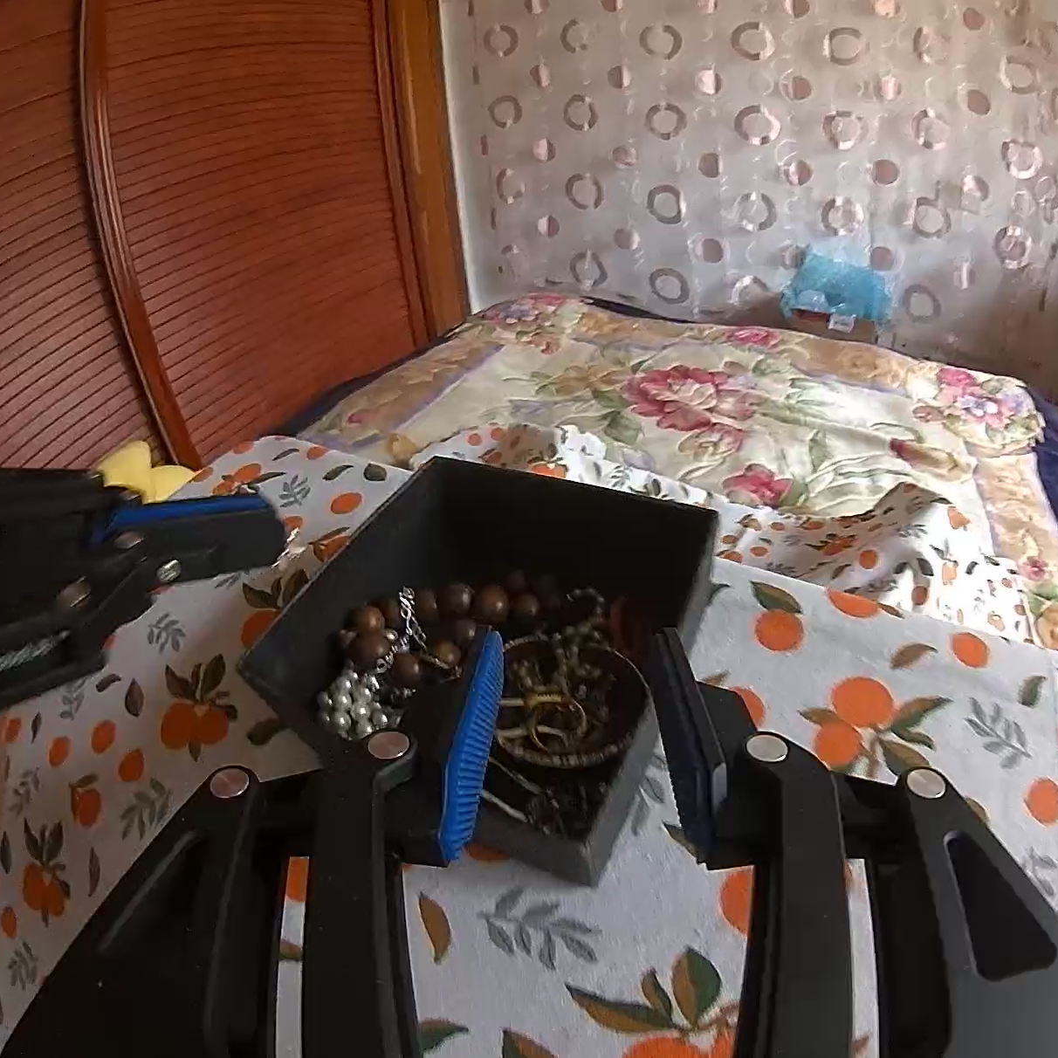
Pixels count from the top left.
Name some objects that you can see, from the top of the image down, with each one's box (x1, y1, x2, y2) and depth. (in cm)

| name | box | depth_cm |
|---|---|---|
| blue plastic bag | [780, 251, 891, 324] | 160.8 |
| black box | [239, 457, 718, 884] | 23.7 |

